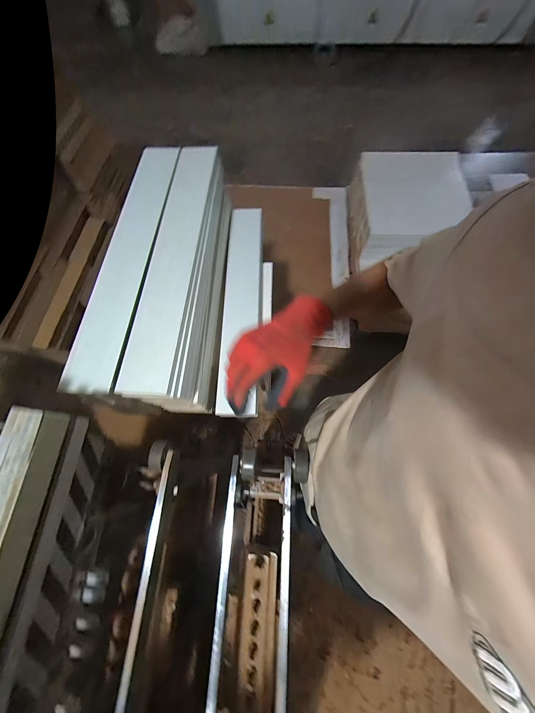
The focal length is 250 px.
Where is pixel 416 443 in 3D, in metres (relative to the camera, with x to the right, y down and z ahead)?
(0.129, 0.075, 0.219)

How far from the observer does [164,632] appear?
1.750 feet

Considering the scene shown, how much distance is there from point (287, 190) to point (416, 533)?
6.437 feet

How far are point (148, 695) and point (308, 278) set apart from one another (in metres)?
1.724

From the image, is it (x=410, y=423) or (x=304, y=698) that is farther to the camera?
(x=304, y=698)

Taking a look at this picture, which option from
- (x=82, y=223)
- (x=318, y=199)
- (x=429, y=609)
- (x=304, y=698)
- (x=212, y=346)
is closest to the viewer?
(x=429, y=609)

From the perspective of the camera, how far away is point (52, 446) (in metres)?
0.283

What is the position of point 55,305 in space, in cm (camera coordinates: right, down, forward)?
(-103.1, -25.0, 123.3)

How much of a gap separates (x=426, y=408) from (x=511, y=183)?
200.2 cm

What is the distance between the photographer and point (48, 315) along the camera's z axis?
1.192 metres

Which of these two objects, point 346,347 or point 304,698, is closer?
point 304,698

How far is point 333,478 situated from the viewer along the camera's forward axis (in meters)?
0.382

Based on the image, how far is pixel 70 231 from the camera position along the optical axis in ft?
4.096

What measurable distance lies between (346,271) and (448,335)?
141.4 cm

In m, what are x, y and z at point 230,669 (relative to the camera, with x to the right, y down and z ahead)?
(-0.071, 0.604, 0.488)

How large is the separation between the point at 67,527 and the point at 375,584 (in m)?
0.372

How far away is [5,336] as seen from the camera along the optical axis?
1.043 meters

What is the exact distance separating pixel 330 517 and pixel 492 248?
1.220 feet

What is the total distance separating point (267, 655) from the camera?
47.0 centimetres

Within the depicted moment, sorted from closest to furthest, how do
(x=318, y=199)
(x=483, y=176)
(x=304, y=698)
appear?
(x=304, y=698)
(x=483, y=176)
(x=318, y=199)

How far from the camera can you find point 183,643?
0.675 m

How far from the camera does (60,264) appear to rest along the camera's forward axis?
124.3cm

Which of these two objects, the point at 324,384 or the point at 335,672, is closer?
the point at 335,672
